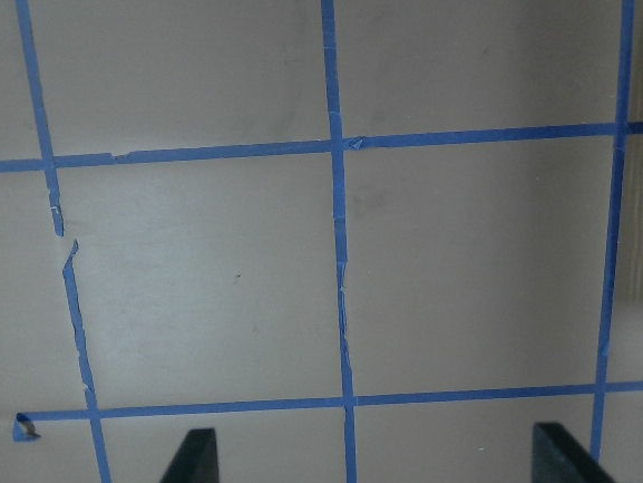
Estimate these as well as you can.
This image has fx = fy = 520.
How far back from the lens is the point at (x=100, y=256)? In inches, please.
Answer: Around 18 inches
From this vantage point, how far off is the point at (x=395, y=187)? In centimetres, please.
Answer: Around 44 centimetres
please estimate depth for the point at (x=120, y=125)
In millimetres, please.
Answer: Around 438 millimetres
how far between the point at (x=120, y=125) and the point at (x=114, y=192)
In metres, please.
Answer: Around 0.06 metres
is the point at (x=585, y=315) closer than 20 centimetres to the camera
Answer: No
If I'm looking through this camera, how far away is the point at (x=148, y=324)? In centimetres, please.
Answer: Around 48 centimetres
